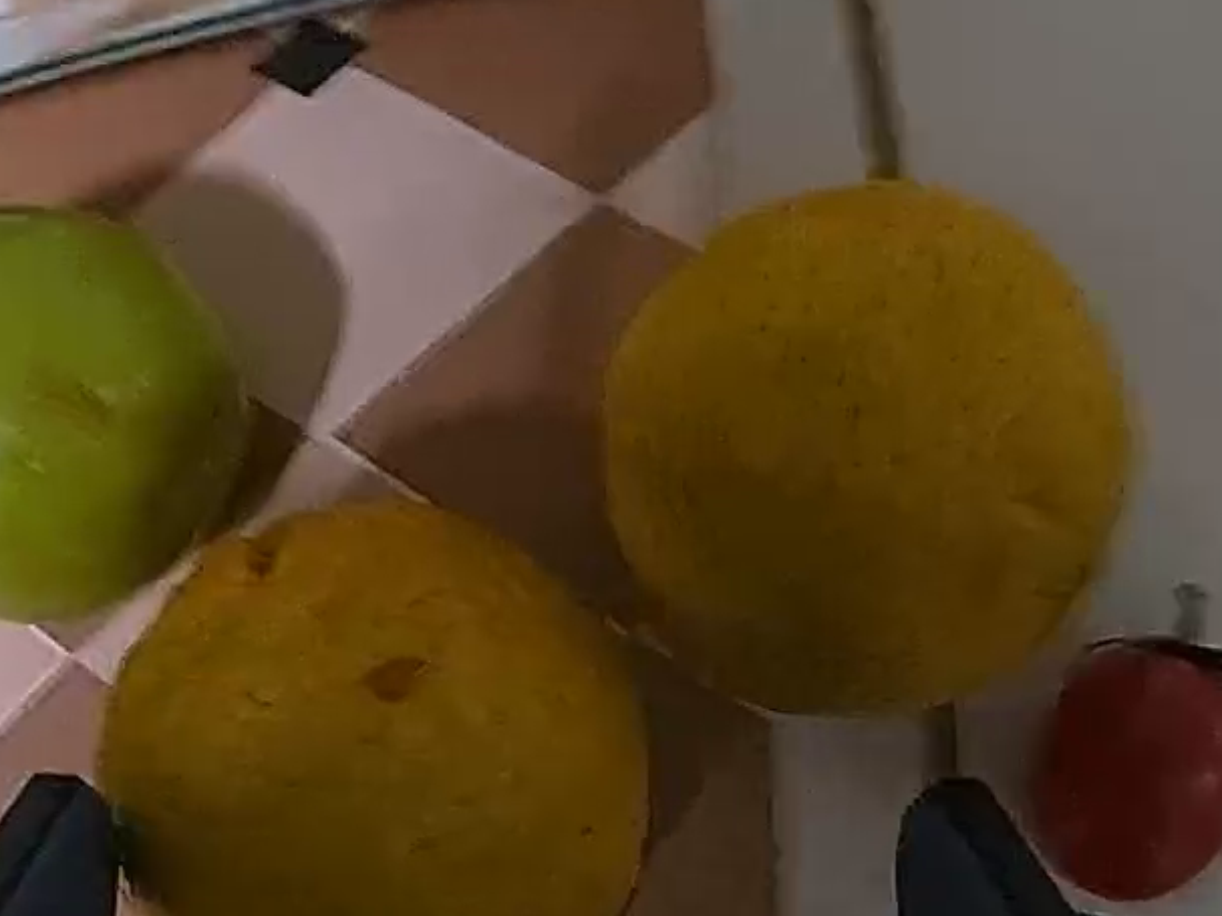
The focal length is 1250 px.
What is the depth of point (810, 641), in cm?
12.0
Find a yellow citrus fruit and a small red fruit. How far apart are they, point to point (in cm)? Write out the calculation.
Yellow citrus fruit: at (864, 429), depth ~ 11.2 cm
Small red fruit: at (1142, 774), depth ~ 12.6 cm
Gap across the image ~ 5.6 cm
Depth gap = 12.6 - 11.2 = 1.4 cm
Total distance = sqrt(gap across the image**2 + depth gap**2) = sqrt(5.6**2 + 1.4**2) = 5.8 cm
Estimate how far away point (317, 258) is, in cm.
17.9
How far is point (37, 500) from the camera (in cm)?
13.6
